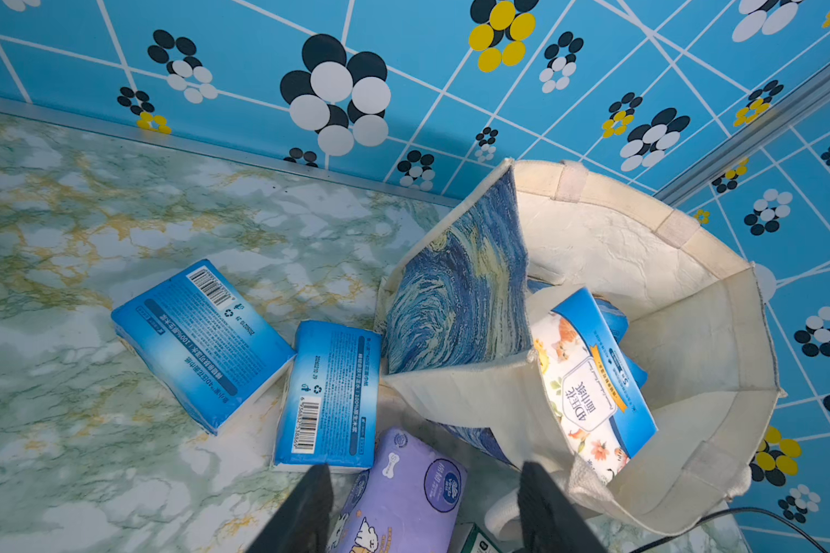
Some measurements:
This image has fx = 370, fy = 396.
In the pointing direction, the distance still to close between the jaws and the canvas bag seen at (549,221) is 11.6 inches.
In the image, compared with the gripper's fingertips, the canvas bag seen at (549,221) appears higher.
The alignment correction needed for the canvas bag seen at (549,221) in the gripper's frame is 5.2 inches right and 1.4 inches down.
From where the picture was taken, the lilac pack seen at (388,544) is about 13.3 inches away.
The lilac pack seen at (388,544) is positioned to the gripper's left.
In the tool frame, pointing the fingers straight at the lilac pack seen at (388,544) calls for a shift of 1.1 inches left and 10.7 inches down.
